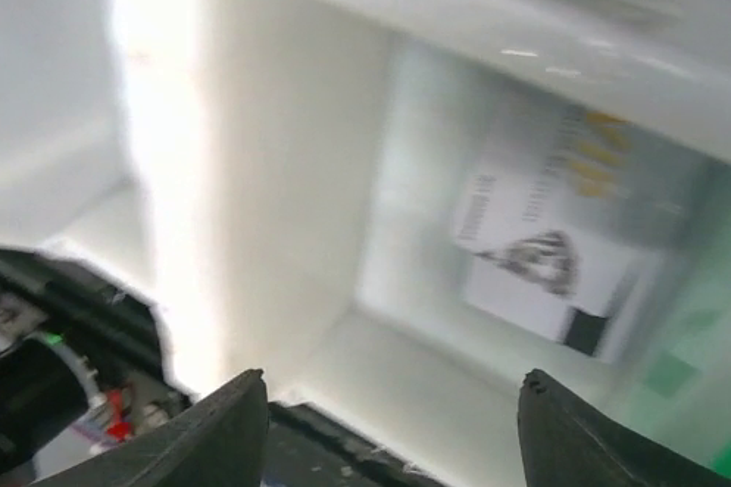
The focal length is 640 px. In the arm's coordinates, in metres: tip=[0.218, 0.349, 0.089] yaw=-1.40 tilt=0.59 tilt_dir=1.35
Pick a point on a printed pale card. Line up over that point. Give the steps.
Printed pale card: at (540, 242)
Where the gripper would land: (513, 239)
Gap right in the image ≈ 0.009 m
Gap up in the image ≈ 0.001 m
Image right, in the arm's axes = (cos(yaw), sin(yaw)) = (cos(-1.40), sin(-1.40)) = (0.170, -0.985)
Image up, in the arm's axes = (-sin(yaw), cos(yaw)) = (0.985, 0.170)
Move = gap right × image right + gap up × image up = 0.009 × (0.170, -0.985) + 0.001 × (0.985, 0.170) = (0.003, -0.009) m
Target = tip + move = (0.218, 0.349) + (0.003, -0.009) = (0.221, 0.340) m
Distance to move = √(0.003² + (-0.009)²) = 0.009 m
Lined up before the move (within 0.02 m)? 0.009 < 0.02, so yes
